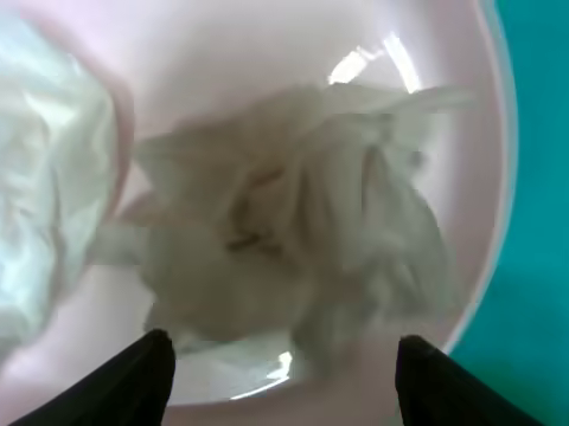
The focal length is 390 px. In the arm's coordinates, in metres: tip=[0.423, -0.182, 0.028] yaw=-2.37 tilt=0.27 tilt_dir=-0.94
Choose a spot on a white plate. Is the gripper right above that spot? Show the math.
White plate: pixel (261, 47)
Spot straight below the gripper: (280, 309)
Gap right in the picture: about -0.006 m
Gap up in the picture: about 0.077 m
Picture right, in the arm's axes = (cos(yaw), sin(yaw)) = (cos(-2.37), sin(-2.37)) = (-0.717, -0.697)
Picture up, in the arm's axes = (-sin(yaw), cos(yaw)) = (0.697, -0.717)
Move = gap right * picture right + gap up * picture up = -0.006 * (-0.717, -0.697) + 0.077 * (0.697, -0.717) = (0.058, -0.051) m
Goal = tip + move = (0.423, -0.182) + (0.058, -0.051) = (0.481, -0.233) m
Distance to move = sqrt(0.058^2 + (-0.051)^2) = 0.077 m
Lined up (within 0.02 m)? 0.077 >= 0.02, so no
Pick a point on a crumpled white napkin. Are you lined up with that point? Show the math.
Crumpled white napkin: pixel (309, 225)
Spot straight below the gripper: (280, 309)
Gap right in the picture: about 0.008 m
Gap up in the picture: about 0.027 m
Picture right, in the arm's axes = (cos(yaw), sin(yaw)) = (cos(-2.37), sin(-2.37)) = (-0.717, -0.697)
Picture up, in the arm's axes = (-sin(yaw), cos(yaw)) = (0.697, -0.717)
Move = gap right * picture right + gap up * picture up = 0.008 * (-0.717, -0.697) + 0.027 * (0.697, -0.717) = (0.013, -0.025) m
Goal = tip + move = (0.423, -0.182) + (0.013, -0.025) = (0.436, -0.207) m
Distance to move = sqrt(0.013^2 + (-0.025)^2) = 0.028 m
Lined up (within 0.02 m)? 0.028 >= 0.02, so no
